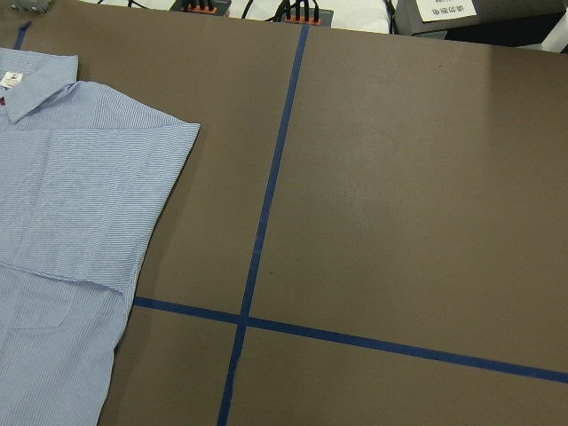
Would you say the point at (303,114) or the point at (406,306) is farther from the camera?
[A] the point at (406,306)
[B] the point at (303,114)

[B]

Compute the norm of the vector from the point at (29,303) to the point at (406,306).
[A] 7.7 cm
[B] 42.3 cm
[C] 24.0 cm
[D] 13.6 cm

[B]

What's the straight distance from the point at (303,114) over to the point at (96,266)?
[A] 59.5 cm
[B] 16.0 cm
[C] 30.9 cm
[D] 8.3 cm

[C]

